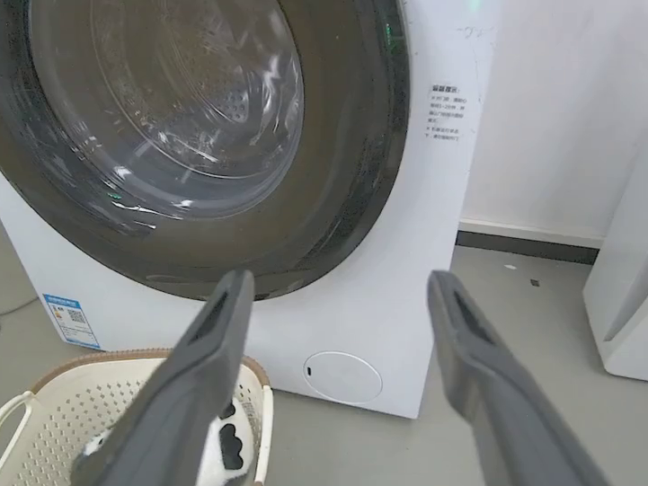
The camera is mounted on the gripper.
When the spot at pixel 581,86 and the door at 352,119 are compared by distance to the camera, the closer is the door at 352,119.
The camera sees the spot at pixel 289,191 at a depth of 45.0 cm.
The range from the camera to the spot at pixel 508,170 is 90.1 cm.
